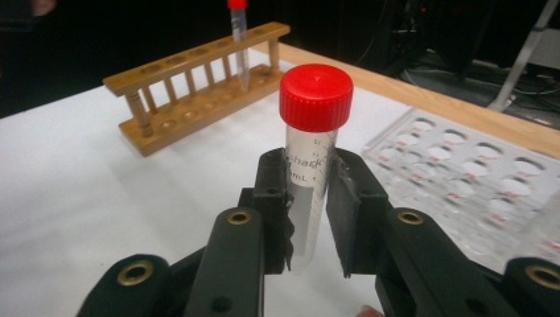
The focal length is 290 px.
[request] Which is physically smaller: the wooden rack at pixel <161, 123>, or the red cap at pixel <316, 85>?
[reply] the red cap
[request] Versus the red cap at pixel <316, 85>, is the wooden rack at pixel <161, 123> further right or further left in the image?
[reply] left
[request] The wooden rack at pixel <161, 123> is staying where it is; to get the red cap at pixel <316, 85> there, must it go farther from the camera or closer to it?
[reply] farther
